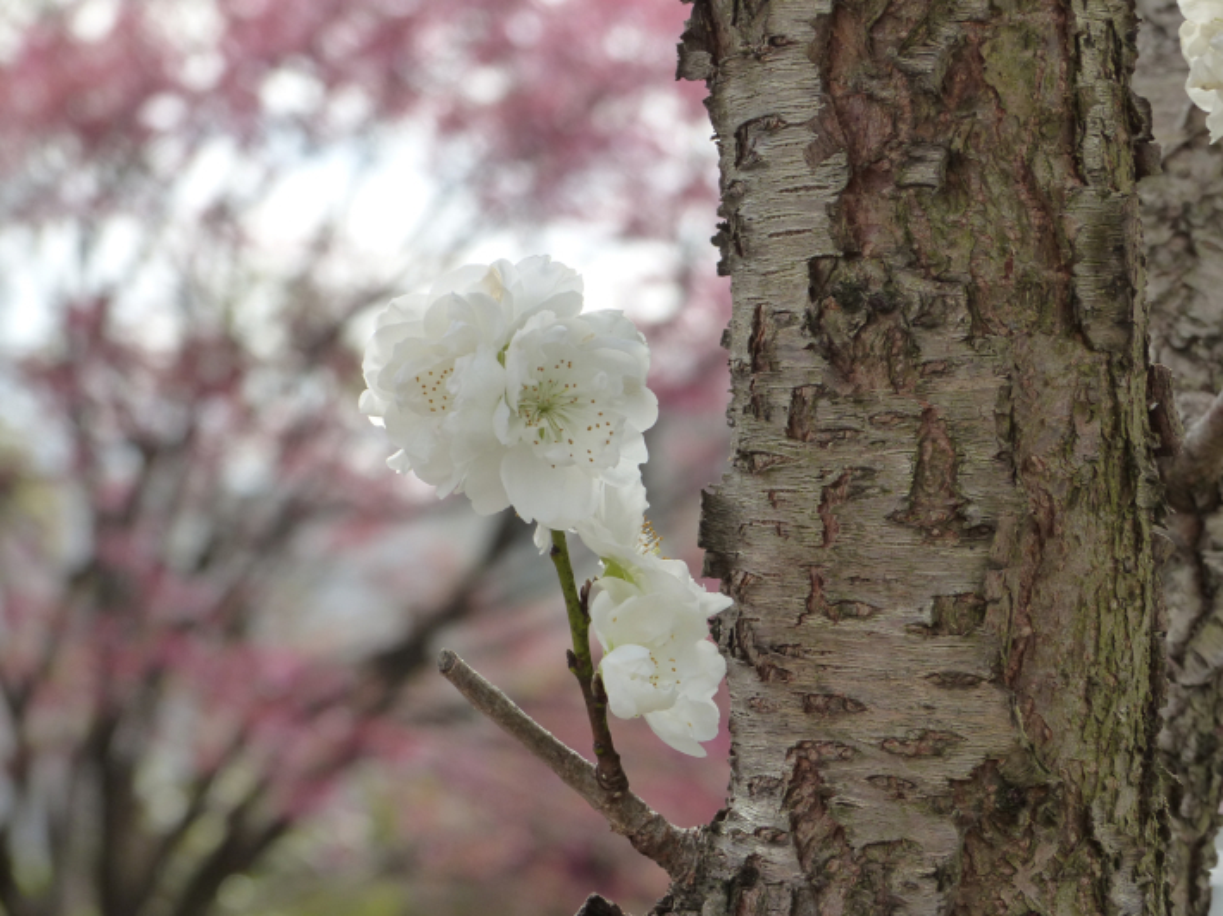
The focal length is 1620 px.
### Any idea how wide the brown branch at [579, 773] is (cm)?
0.7 centimetres

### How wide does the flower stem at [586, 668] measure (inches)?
0.2 inches

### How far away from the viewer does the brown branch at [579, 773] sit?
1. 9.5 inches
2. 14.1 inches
2

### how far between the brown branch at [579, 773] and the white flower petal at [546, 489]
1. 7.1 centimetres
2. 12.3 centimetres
1

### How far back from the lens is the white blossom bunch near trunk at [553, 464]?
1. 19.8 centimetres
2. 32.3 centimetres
2

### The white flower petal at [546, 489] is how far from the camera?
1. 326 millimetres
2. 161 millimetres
1

